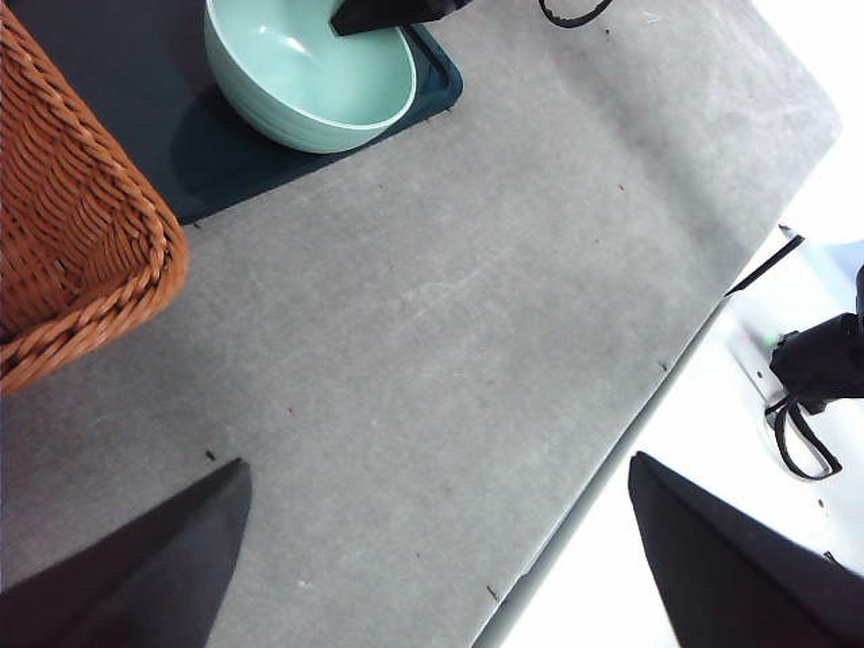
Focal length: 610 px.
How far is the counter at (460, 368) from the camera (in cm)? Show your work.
True size ≈ 25.4 cm
Opposite edges: (283, 187), (579, 490)
Size in pixels = √((579 − 283)² + (490 − 187)²) = 424 px
Distance from the camera = focal length × true size / size in pixels = 610 × 25.4 / 424 = 36.5 cm
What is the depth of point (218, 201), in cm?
33.1
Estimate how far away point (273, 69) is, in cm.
38.2
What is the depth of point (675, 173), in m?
0.567
